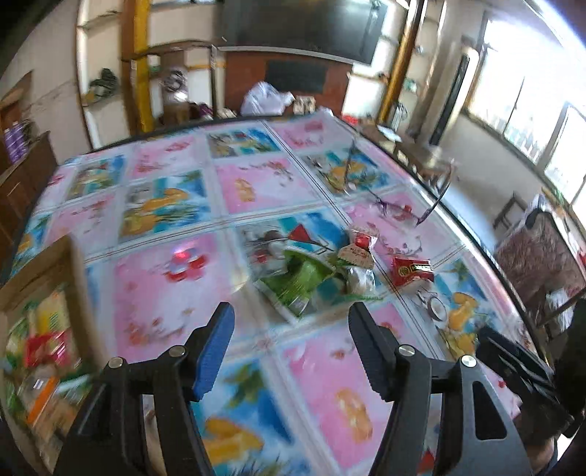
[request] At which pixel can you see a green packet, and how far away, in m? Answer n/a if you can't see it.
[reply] (300,282), 0.19 m
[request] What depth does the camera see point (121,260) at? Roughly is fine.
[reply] In this image, the depth of point (121,260) is roughly 0.20 m.
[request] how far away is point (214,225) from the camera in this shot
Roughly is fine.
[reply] Point (214,225) is at a depth of 0.25 m.
